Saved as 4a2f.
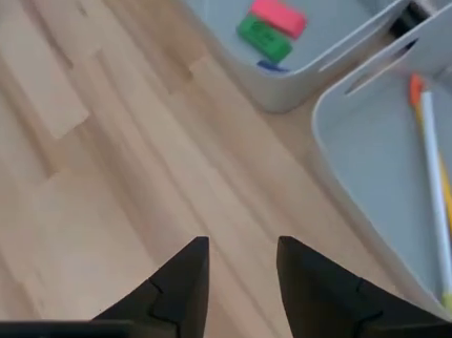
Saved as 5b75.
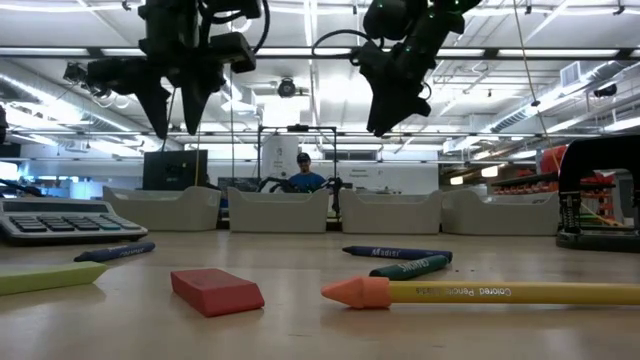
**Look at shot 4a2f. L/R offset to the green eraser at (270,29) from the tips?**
3.6 cm right

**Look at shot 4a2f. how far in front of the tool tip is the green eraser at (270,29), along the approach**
23.0 cm

